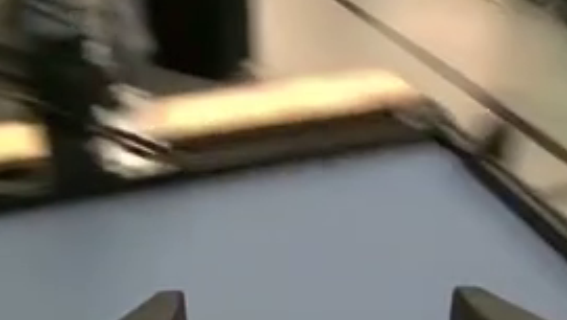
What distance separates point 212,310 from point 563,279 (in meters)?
0.264

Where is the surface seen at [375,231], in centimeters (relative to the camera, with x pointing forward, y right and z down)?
(56.8, 7.6, 6.0)

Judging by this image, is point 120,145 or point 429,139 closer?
point 120,145

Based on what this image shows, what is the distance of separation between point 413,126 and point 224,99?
0.709 ft

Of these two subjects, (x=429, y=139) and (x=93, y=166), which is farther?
(x=429, y=139)

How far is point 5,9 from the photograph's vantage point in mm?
534

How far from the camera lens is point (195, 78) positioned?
276.6cm

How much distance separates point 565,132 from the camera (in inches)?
101.22

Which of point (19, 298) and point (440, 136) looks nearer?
point (19, 298)

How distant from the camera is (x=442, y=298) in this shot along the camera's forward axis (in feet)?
1.628

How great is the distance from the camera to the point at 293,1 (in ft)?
12.878

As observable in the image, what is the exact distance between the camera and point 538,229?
0.564m

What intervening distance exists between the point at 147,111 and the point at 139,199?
0.514ft

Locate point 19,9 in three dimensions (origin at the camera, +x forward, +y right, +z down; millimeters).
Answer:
(531, -207, -117)

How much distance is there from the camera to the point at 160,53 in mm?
2732

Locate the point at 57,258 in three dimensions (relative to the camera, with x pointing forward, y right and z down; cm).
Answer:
(53.7, -18.3, 8.0)

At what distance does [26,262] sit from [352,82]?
0.438 meters

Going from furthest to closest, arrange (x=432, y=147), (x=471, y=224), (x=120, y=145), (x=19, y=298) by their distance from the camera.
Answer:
(x=432, y=147) > (x=120, y=145) > (x=471, y=224) > (x=19, y=298)

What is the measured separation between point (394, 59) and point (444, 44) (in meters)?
0.371

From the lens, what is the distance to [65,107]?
57.5cm

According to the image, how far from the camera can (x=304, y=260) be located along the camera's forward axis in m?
0.534

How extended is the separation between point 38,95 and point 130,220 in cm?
13.0

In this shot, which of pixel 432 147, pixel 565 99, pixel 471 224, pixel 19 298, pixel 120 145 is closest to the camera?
pixel 19 298
